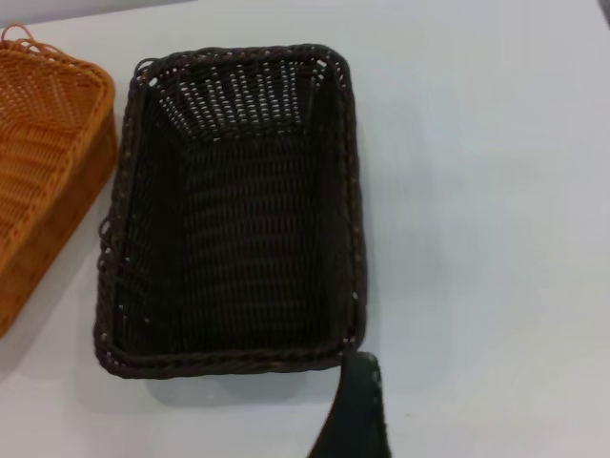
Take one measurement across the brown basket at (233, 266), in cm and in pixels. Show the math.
Real size ≈ 20.4 cm
Edge pixels: (109, 216), (360, 206)
Size in pixels = √((360 − 109)² + (216 − 206)²) = 251 px
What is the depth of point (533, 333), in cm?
47.4
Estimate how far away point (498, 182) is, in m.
0.545
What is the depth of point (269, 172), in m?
0.580
